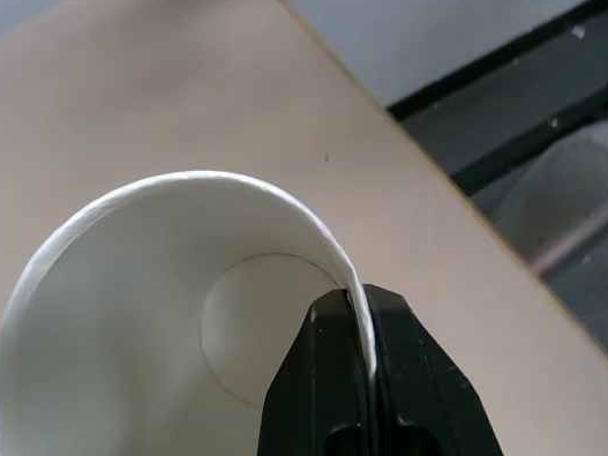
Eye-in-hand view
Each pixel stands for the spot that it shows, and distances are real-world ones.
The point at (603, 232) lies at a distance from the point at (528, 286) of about 18.5 cm.
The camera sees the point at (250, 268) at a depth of 13.8 cm.
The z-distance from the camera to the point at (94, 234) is 8.2 cm.
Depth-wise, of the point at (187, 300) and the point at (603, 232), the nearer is the point at (187, 300).
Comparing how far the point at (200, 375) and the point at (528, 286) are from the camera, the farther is the point at (528, 286).
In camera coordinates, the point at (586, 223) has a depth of 37.4 cm.
